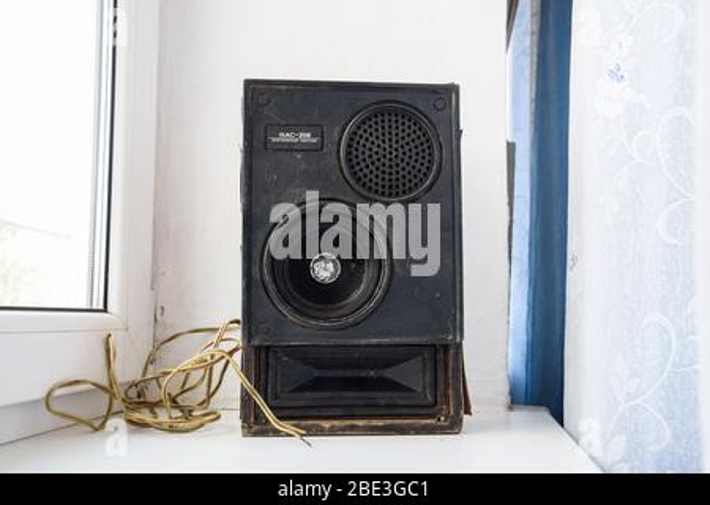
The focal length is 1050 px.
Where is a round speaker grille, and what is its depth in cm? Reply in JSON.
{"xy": [390, 153], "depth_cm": 101.2}
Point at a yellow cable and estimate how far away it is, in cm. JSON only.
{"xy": [174, 400], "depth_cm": 116.3}
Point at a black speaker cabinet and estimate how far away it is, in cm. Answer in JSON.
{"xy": [355, 299], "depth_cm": 101.0}
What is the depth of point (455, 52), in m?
1.261
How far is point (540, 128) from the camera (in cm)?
128.3
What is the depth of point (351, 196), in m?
1.002
